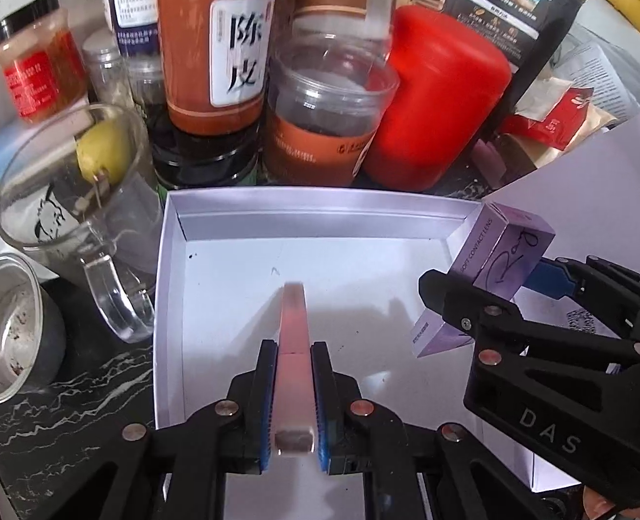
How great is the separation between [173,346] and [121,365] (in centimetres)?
5.4

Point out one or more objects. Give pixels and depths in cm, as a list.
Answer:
- slim pink tube [292, 332]: 12.5 cm
- open white box [175, 332]: 15.6 cm

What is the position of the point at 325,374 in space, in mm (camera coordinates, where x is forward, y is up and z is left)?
(95, -38, -2)

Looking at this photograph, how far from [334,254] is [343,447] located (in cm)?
16.3

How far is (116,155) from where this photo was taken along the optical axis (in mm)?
170

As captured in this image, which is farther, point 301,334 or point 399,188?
point 399,188

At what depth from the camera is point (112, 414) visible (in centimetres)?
14.2

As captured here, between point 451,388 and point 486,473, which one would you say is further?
point 451,388

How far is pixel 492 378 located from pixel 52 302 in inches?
9.10

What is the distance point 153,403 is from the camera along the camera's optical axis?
0.153 meters

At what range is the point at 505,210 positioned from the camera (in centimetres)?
10.8

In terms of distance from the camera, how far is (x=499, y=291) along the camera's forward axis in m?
0.127

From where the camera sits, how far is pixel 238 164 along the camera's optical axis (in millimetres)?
167

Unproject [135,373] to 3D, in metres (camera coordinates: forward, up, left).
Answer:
(0.158, -0.073, 0.118)

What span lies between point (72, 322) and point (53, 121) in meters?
0.166

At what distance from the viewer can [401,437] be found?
65 millimetres

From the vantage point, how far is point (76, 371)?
0.145m

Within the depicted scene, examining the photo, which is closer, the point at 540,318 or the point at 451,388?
the point at 540,318
